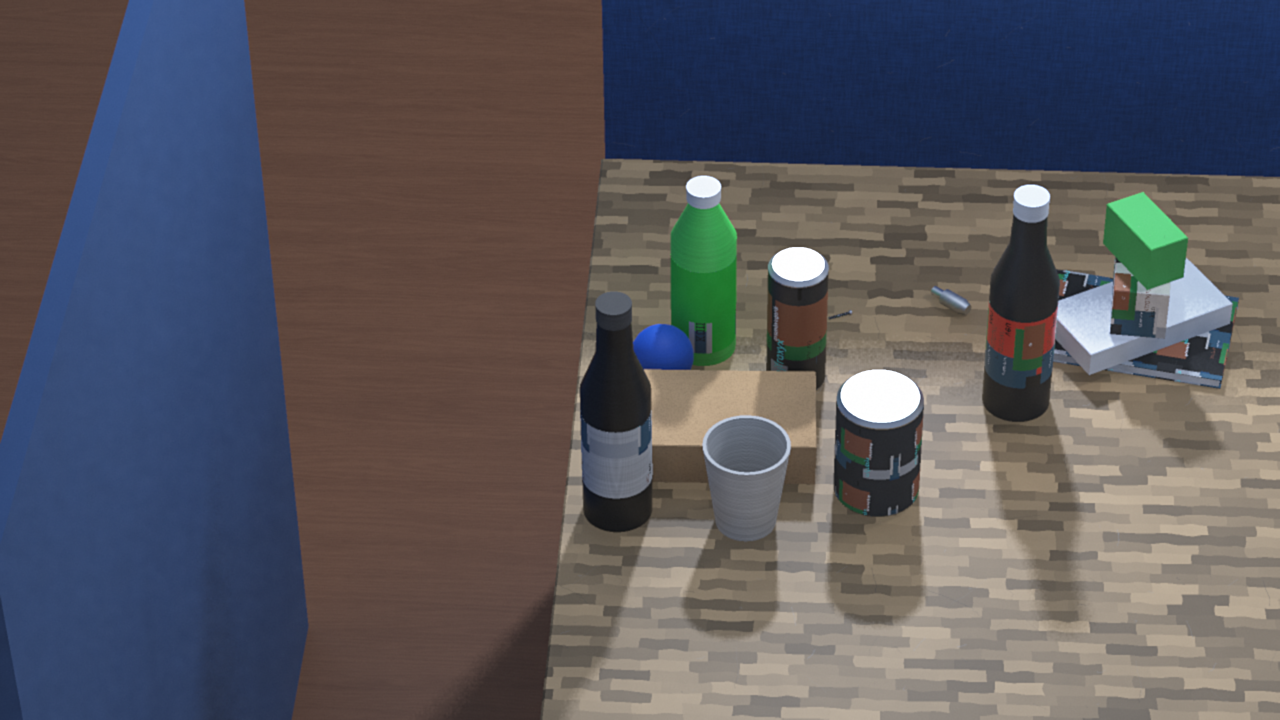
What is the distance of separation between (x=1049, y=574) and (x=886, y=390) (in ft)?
0.679

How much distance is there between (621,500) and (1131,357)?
1.644 feet

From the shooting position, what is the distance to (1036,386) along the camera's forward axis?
3079 millimetres

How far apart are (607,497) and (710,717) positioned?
237mm

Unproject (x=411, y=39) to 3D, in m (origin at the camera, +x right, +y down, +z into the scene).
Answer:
(-0.305, -0.428, 4.692)

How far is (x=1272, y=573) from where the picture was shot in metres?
2.956

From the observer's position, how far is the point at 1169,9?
3453 mm

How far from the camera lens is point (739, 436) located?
2.990 meters

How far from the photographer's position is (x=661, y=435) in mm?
3029

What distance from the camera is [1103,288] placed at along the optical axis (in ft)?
10.450

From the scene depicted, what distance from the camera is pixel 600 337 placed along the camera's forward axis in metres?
2.885

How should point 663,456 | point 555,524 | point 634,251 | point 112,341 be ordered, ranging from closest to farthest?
point 112,341 < point 663,456 < point 634,251 < point 555,524

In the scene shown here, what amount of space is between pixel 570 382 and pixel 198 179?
3.684 ft

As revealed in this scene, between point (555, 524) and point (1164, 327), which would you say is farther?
point (555, 524)

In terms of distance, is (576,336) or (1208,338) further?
(576,336)

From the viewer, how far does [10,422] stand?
2481mm

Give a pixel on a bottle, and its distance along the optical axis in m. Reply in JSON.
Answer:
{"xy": [1022, 315], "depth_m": 3.022}

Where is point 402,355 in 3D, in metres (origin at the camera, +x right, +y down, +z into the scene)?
(-0.284, -0.005, 4.204)
